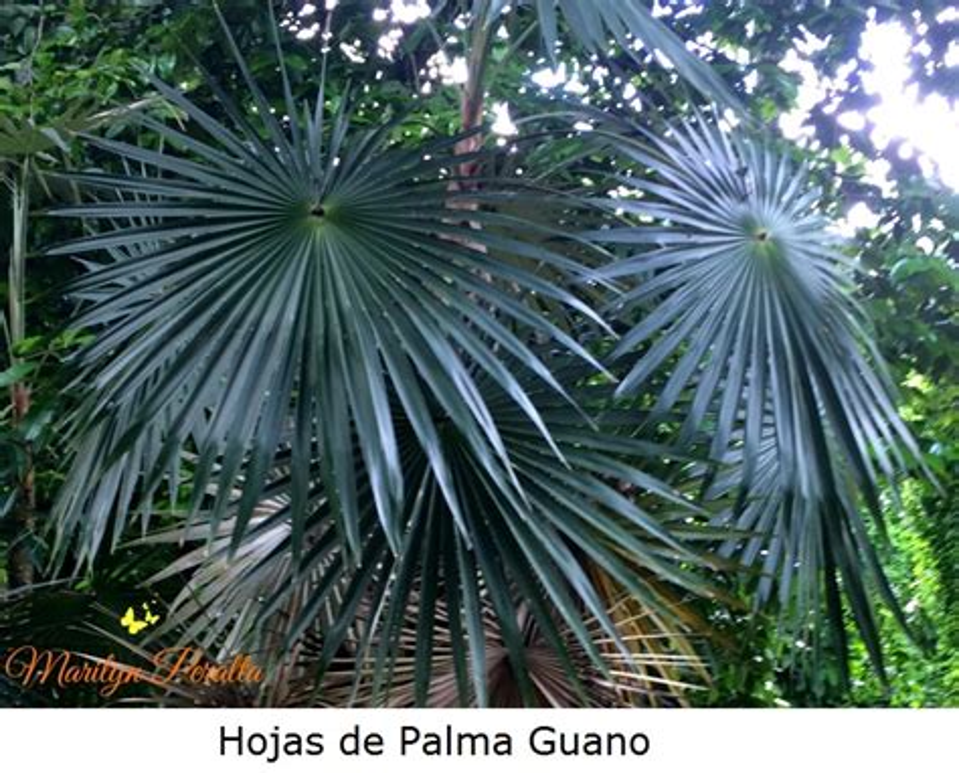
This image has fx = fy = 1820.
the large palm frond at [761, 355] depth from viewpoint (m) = 3.406
